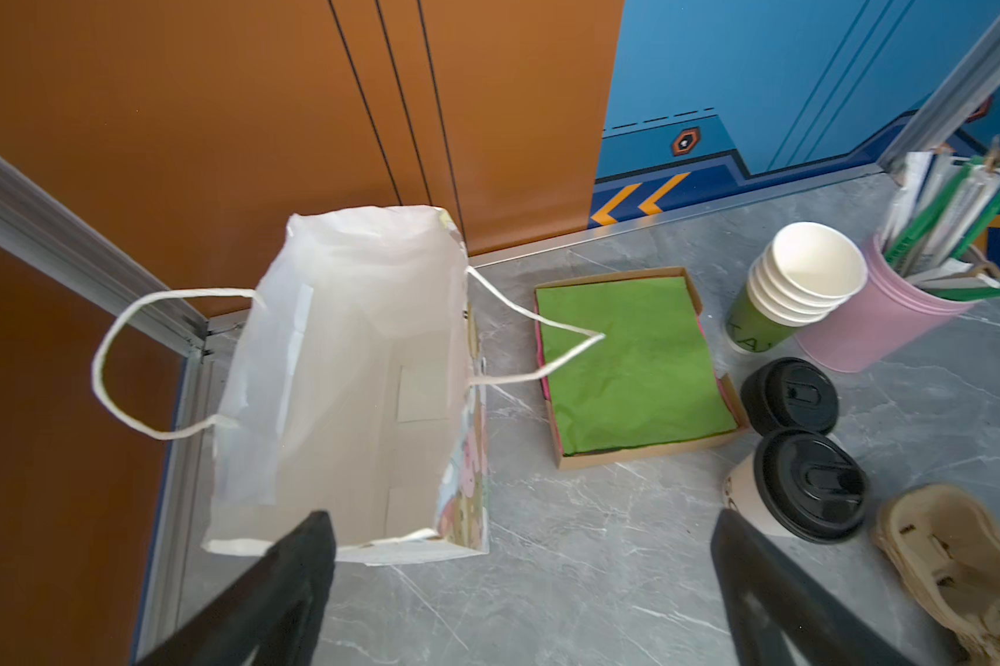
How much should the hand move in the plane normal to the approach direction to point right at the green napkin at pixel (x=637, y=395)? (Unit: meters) 0.127 to the right and 0.194 down
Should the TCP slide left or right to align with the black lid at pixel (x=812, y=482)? right
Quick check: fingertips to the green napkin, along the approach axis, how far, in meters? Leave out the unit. 0.294
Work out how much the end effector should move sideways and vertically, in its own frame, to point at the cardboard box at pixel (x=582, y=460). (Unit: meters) 0.060 to the right and 0.233 down
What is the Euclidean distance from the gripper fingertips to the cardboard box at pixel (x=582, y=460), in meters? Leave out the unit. 0.340
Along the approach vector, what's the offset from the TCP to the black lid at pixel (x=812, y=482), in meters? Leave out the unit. 0.169
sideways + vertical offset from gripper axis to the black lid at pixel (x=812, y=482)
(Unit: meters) 0.240 to the right and 0.181 down
